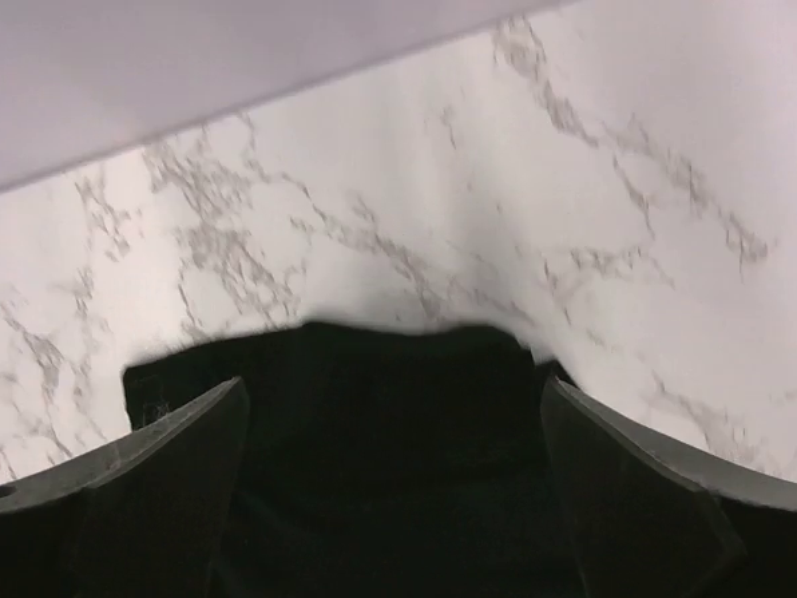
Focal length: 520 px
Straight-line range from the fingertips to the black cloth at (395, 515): 4.0 in.
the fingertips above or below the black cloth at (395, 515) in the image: Above.
